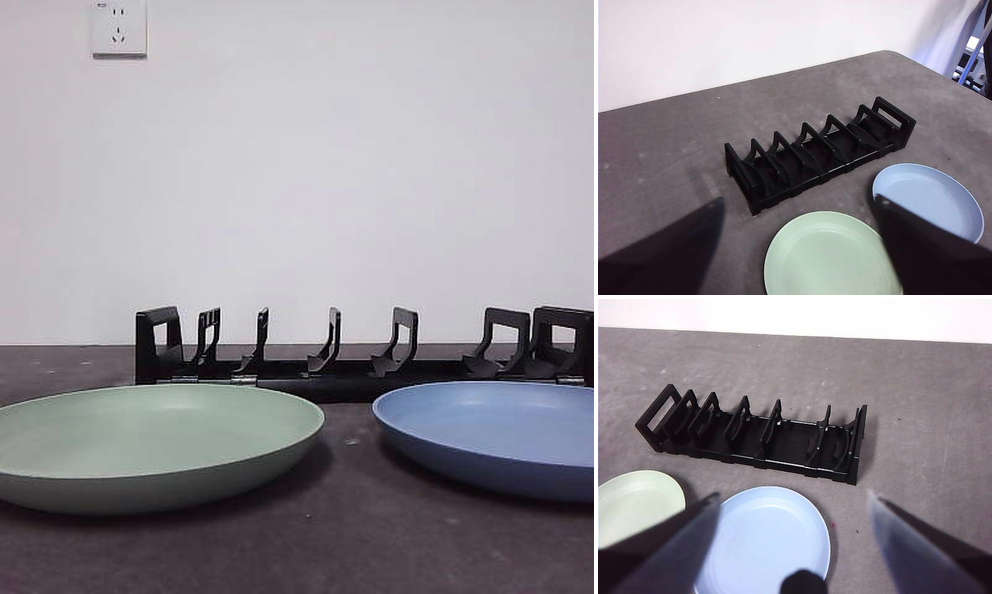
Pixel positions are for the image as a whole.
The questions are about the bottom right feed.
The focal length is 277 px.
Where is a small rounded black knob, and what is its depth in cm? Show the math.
Location: (804, 583)
Opposite edges: (782, 581), (826, 581)
Size in pixels = 826 - 782 = 44 px
Actual size ≈ 6.0 cm
Distance = focal length * actual size / size in pixels = 277 * 6.0 / 44 = 37.8 cm
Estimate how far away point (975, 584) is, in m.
0.065
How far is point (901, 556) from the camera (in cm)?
9.7
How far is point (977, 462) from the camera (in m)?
0.481
